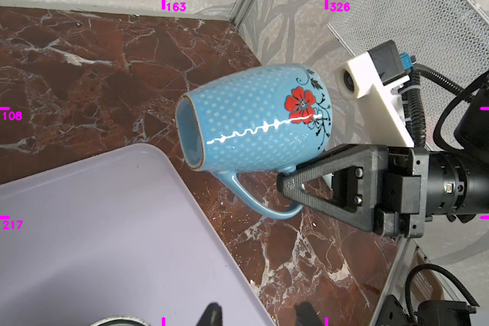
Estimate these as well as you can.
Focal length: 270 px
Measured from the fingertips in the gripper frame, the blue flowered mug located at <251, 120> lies 0.003 meters left, 0.031 meters up and 0.113 meters forward.
